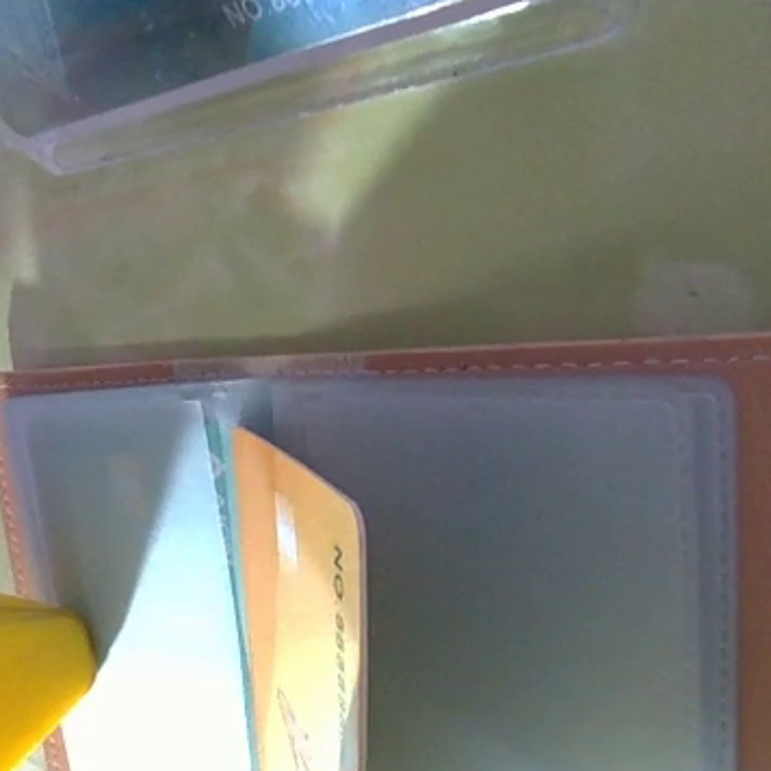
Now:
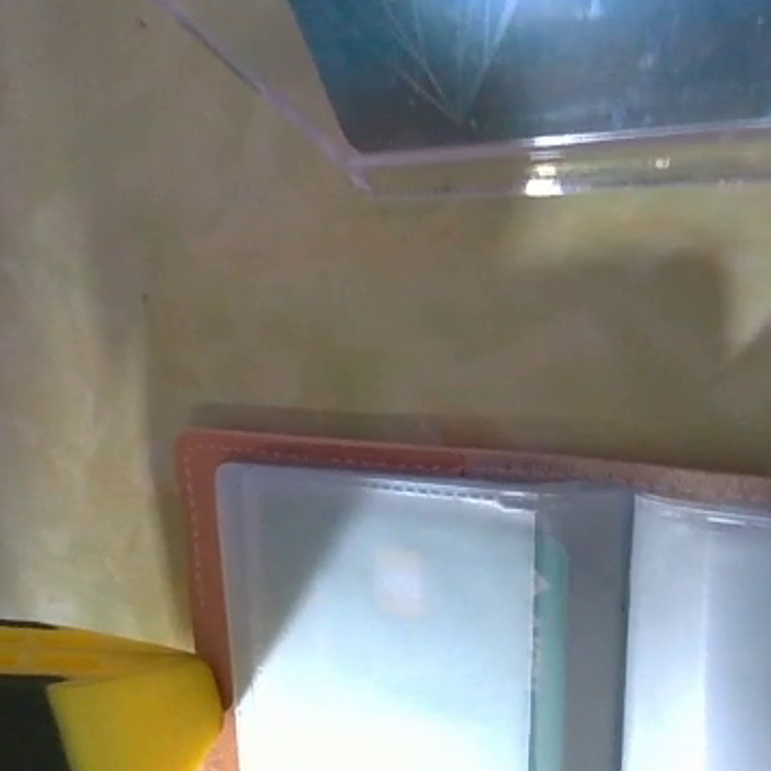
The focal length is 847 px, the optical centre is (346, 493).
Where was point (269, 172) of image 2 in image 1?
[2, 164]
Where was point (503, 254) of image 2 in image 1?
[151, 208]
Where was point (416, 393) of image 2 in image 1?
[119, 338]
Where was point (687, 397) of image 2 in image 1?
[281, 310]
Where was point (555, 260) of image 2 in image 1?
[182, 208]
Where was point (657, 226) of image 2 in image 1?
[238, 167]
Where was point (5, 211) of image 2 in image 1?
out of view
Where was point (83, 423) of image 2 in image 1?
out of view
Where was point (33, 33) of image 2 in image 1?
out of view
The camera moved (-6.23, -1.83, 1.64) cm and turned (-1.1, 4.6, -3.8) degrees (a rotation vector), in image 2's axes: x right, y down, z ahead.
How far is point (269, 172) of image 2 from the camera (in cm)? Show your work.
Match in image 1: (2, 164)
Lens distortion: small
Without the rotation = (2, 164) rotated by (1.1, -4.6, 3.8) degrees = (-59, 107)
Parallax in x = -59 − 269 = -328 px
Pixels from centre = -59 − 346 = -405 px
Depth = (focal length × move right − pixels from centre × move ahead) ÷ parallax = (847 × (-6.23) − (-405) × 1.64) ÷ (-328) = (-5276.81 − (-664.2)) ÷ (-328) = -4612.61 ÷ (-328) = 14.1 cm
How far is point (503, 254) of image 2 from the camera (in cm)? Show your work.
Match in image 1: (151, 208)
Lens distortion: small
Without the rotation = (151, 208) rotated by (1.1, -4.6, 3.8) degrees = (97, 168)
Parallax in x = 97 − 503 = -406 px
Pixels from centre = 97 − 346 = -249 px
Depth = (focal length × move right − pixels from centre × move ahead) ÷ parallax = (847 × (-6.23) − (-249) × 1.64) ÷ (-406) = (-5276.81 − (-408.36)) ÷ (-406) = -4868.45 ÷ (-406) = 12.0 cm
